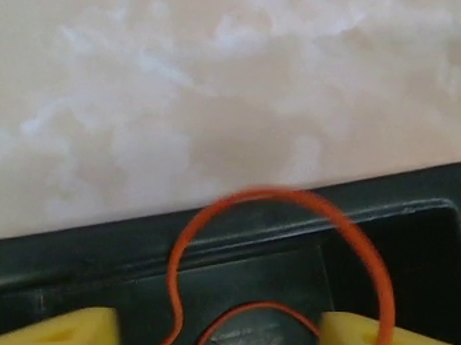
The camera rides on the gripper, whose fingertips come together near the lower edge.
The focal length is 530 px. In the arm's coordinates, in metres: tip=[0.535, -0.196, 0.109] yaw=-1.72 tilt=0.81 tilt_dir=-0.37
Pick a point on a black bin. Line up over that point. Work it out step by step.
Black bin: at (36, 268)
Spot straight below the gripper: (158, 331)
Offset right in the image ~ -0.033 m
Offset up in the image ~ 0.011 m
Image right, in the arm's axes = (cos(yaw), sin(yaw)) = (cos(-1.72), sin(-1.72)) = (-0.149, -0.989)
Image up, in the arm's axes = (-sin(yaw), cos(yaw)) = (0.989, -0.149)
Move = offset right * image right + offset up * image up = -0.033 * (-0.149, -0.989) + 0.011 * (0.989, -0.149) = (0.016, 0.031) m
Target = tip + move = (0.535, -0.196) + (0.016, 0.031) = (0.551, -0.165) m
Length of the move = sqrt(0.016**2 + 0.031**2) = 0.035 m
Lined up to begin with (within 0.02 m)? 0.035 >= 0.02, so no
